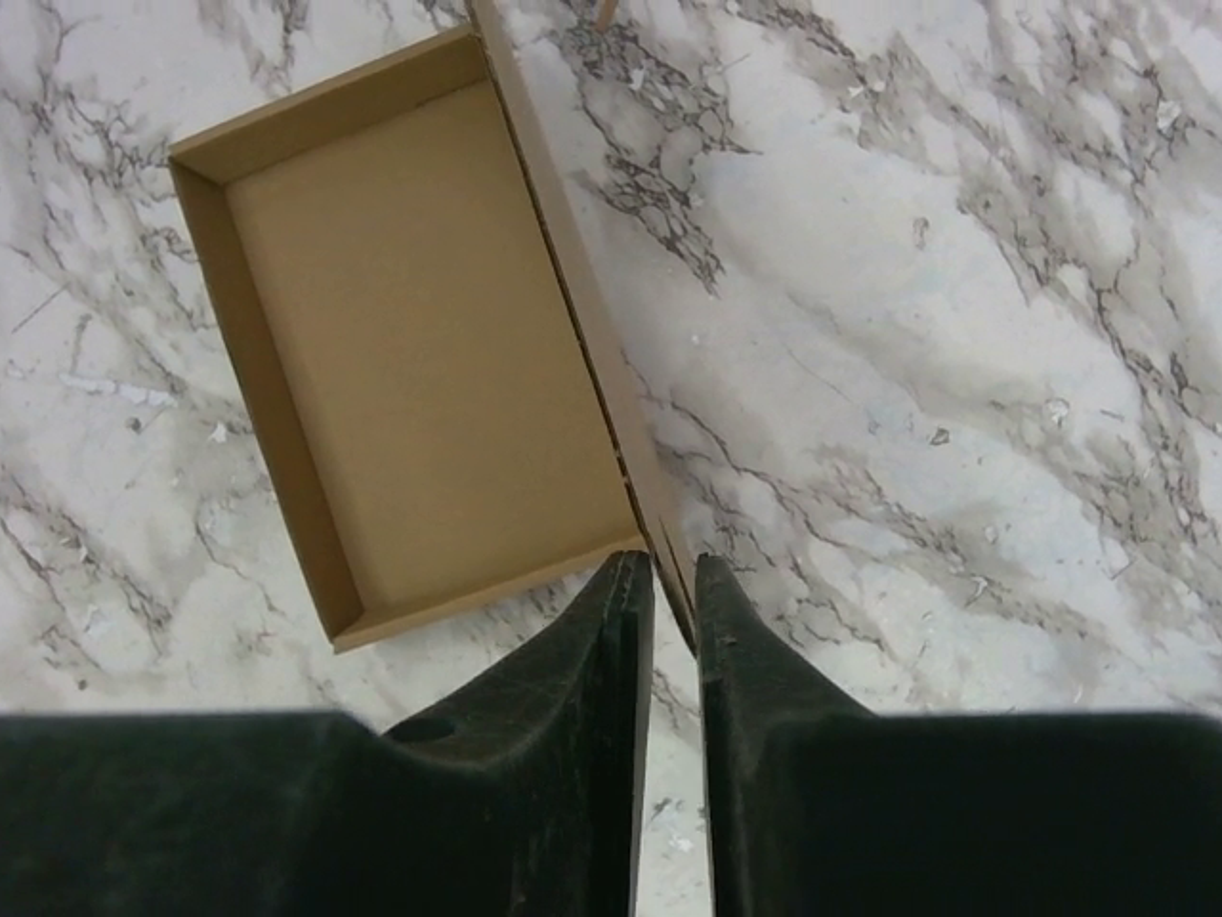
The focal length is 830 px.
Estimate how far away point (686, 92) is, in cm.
32.8
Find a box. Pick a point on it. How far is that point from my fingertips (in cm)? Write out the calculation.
Where the fingertips would meet: at (673, 569), depth ≈ 14.9 cm
Box: at (401, 281), depth ≈ 32.8 cm
Ahead = object depth − fingertip depth = 32.8 − 14.9 = 17.9 cm
Right of the fingertips ≈ -11.4 cm
Down from the fingertips ≈ -9.1 cm
Straight-line distance = √(ahead² + right² + down²) = √(17.9² + (-11.4)² + (-9.1)²) = 23.1 cm
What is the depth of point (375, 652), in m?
0.330
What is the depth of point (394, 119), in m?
0.331
